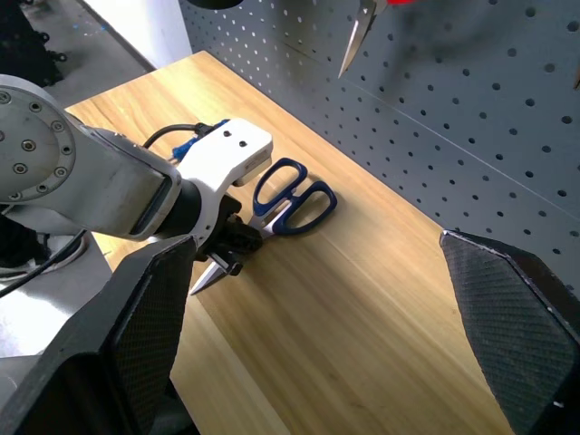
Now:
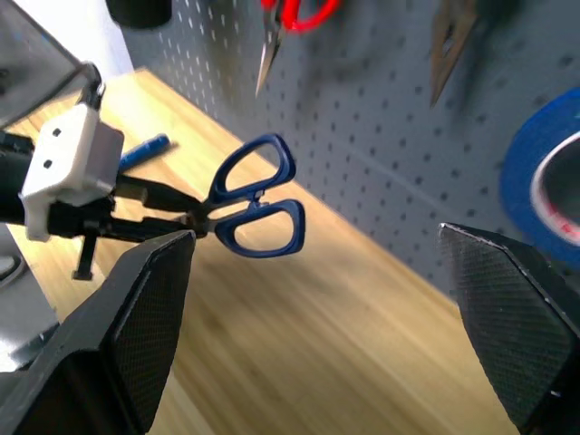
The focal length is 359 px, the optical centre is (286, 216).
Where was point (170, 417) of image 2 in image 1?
[248, 417]
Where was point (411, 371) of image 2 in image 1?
hidden
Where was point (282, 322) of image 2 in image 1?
[361, 323]
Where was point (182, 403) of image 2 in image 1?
[259, 404]
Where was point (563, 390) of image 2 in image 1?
on the gripper
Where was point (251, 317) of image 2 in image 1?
[327, 317]
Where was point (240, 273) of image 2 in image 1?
[314, 269]
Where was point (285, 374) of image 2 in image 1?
[366, 381]
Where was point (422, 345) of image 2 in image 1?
hidden
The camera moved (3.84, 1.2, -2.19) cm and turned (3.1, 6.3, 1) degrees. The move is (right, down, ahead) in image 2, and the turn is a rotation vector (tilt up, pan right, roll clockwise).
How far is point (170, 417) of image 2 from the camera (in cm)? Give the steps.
In image 1: (248, 417)
Lens distortion: small
Corrected for the turn = (248, 417) rotated by (-3.1, -6.3, -1) degrees = (209, 448)
Shift in x = 209 - 170 = 39 px
Pixels from centre = 209 - 286 = -77 px
Depth = (focal length * move right - pixels from centre * move ahead) / shift = (359 * 3.84 - (-77) * (-2.19)) / 39 = (1378.56 - 168.63) / 39 = 1209.93 / 39 = 31.0 cm
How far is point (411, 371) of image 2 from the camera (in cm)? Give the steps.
In image 1: hidden, so can't triangulate
Depth: about 31.8 cm
